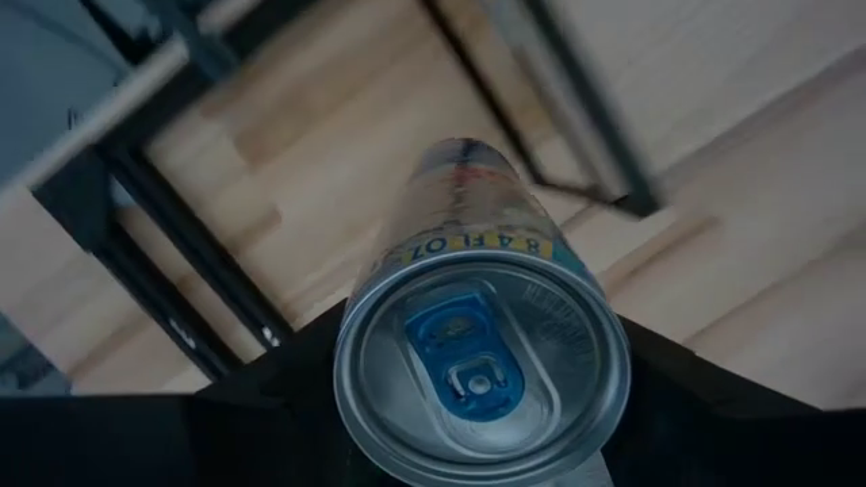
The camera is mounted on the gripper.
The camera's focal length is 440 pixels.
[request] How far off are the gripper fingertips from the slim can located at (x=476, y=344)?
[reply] Approx. 0.036 m.
